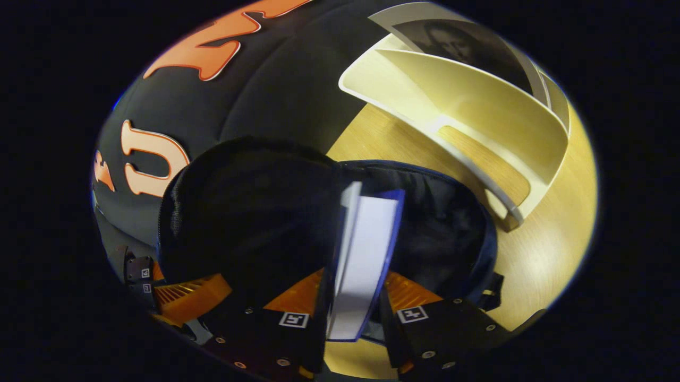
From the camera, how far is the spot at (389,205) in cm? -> Its depth is about 9.2 cm.
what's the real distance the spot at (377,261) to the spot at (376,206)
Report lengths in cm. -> Roughly 3.7 cm.
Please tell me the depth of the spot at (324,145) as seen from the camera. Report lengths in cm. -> Somewhere near 49.7 cm.
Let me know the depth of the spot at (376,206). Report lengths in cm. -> 9.1 cm.
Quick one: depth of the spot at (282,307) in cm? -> That's 6.9 cm.
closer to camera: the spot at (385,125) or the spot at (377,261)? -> The spot at (377,261).
